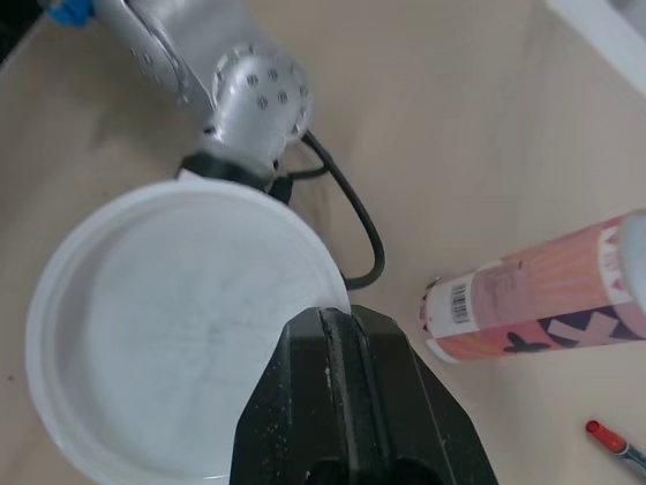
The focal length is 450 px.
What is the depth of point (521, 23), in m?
0.485
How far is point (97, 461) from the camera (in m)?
0.090
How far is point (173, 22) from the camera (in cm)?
21.9
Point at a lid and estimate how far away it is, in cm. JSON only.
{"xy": [179, 348], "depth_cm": 10.5}
